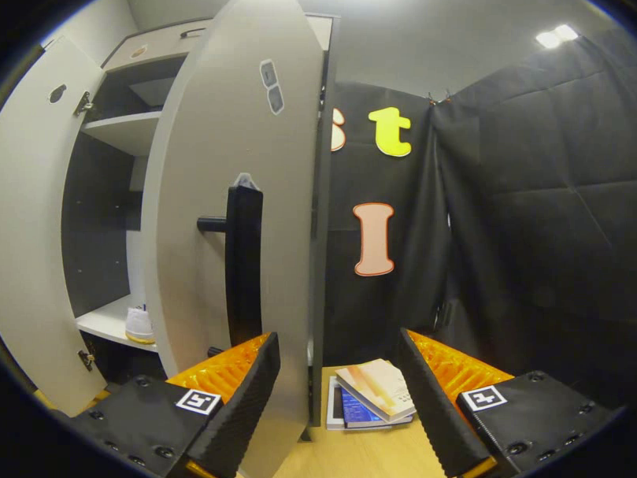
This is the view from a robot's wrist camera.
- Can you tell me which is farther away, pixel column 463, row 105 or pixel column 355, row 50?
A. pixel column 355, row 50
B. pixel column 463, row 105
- A.
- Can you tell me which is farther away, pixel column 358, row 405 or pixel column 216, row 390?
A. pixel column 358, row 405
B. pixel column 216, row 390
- A.
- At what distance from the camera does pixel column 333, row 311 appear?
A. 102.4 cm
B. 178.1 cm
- A.
